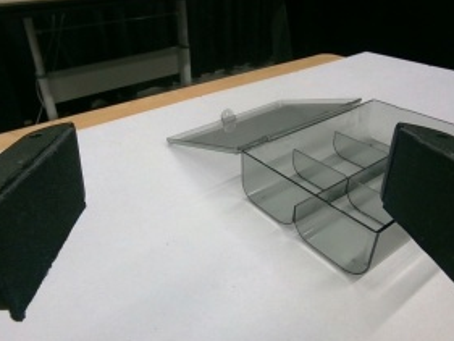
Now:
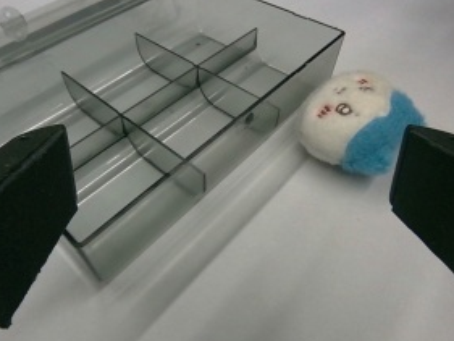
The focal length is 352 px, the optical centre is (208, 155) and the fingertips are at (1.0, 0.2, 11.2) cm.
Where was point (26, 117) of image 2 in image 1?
[268, 175]
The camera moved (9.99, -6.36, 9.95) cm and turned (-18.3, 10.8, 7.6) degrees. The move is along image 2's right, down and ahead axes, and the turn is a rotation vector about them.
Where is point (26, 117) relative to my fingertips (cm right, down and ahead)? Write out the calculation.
In image 1: (268, 175)
Lens distortion: small
With the camera's turn undone = (268, 175) rotated by (18.3, -10.8, -7.6) degrees = (196, 57)
Parallax in x = 196 - 26 = 170 px
Pixels from centre = 196 - 208 = -12 px
Depth = (focal length * move right - pixels from centre * move ahead) / parallax = (352 * 9.99 - (-12) * 9.95) / 170 = (3516.48 - (-119.4)) / 170 = 3635.88 / 170 = 21.4 cm
Right of the camera = (x - centre x) * depth / focal length = (26 - 208) * 21.4 / 352 = -11.1 cm
Down from the camera = (y - centre y) * depth / focal length = (117 - 155) * 21.4 / 352 = -2.3 cm
Offset = (right, down, depth) - fingertips = (-11.1, -2.3, 21.4) - (1.0, 0.2, 11.2) = (-12.1, -2.5, 10.2) cm
Would closing now pinch that exact spot? no
